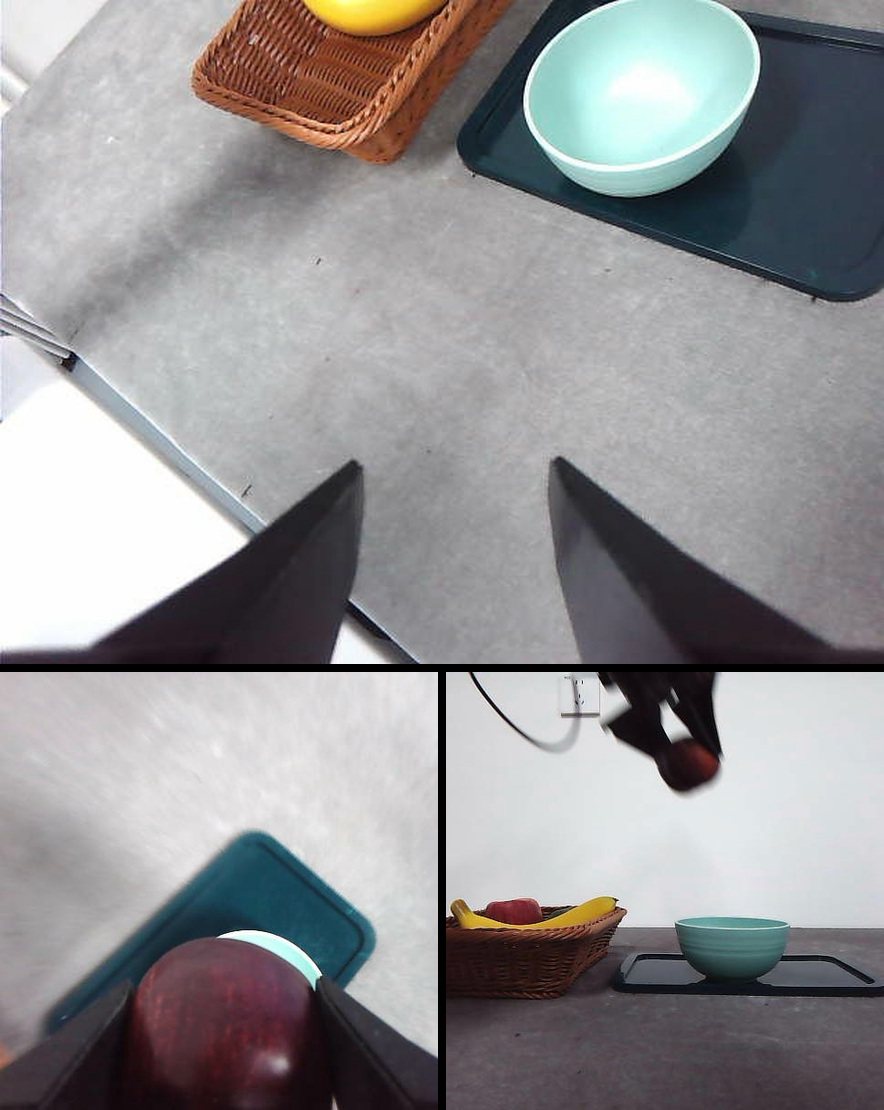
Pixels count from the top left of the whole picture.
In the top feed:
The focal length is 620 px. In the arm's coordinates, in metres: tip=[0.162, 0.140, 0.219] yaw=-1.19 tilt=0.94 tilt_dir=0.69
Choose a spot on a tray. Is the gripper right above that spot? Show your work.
Tray: pixel (800, 209)
Going straight down, the gripper lands at: (615, 596)
Error right in the image ≈ 0.118 m
Error up in the image ≈ 0.183 m
Image right, in the arm's axes = (cos(yaw), sin(yaw)) = (cos(-1.19), sin(-1.19)) = (0.372, -0.928)
Image up, in the arm's axes = (-sin(yaw), cos(yaw)) = (0.928, 0.372)
Move = error right * image right + error up * image up = 0.118 * (0.372, -0.928) + 0.183 * (0.928, 0.372) = (0.214, -0.041) m
Target = tip + move = (0.162, 0.140) + (0.214, -0.041) = (0.376, 0.099) m
Distance to move = sqrt(0.214^2 + (-0.041)^2) = 0.218 m
Lined up (within 0.02 m)? 0.218 >= 0.02, so no
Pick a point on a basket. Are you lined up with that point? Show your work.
Basket: pixel (344, 84)
Going straight down, the gripper lands at: (615, 596)
Error right in the image ≈ -0.161 m
Error up in the image ≈ 0.370 m
Image right, in the arm's axes = (cos(yaw), sin(yaw)) = (cos(-1.19), sin(-1.19)) = (0.372, -0.928)
Image up, in the arm's axes = (-sin(yaw), cos(yaw)) = (0.928, 0.372)
Move = error right * image right + error up * image up = -0.161 * (0.372, -0.928) + 0.370 * (0.928, 0.372) = (0.283, 0.287) m
Target = tip + move = (0.162, 0.140) + (0.283, 0.287) = (0.445, 0.427) m
Distance to move = sqrt(0.283^2 + 0.287^2) = 0.403 m
Lined up (within 0.02 m)? 0.403 >= 0.02, so no
